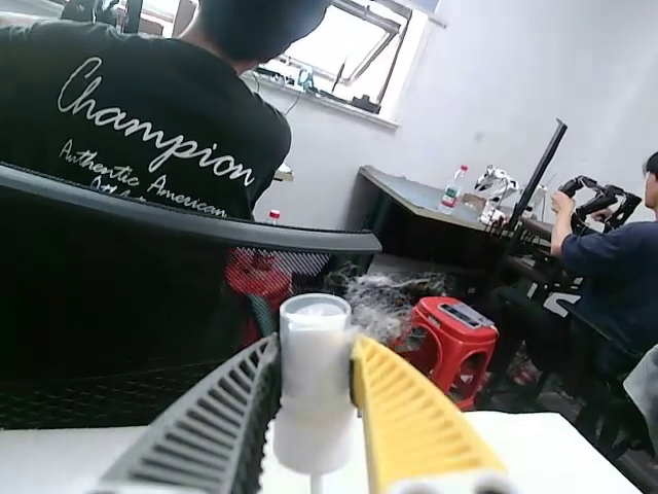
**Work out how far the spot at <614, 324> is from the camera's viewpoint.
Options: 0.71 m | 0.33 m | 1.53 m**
1.53 m

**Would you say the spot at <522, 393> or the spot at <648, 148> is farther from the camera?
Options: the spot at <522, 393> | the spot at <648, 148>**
the spot at <648, 148>

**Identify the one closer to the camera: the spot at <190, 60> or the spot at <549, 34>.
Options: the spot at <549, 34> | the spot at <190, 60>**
the spot at <190, 60>

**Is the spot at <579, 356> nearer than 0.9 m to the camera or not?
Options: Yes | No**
No

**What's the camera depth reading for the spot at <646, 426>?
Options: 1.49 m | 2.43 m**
1.49 m

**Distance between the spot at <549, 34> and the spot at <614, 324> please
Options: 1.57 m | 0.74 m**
1.57 m

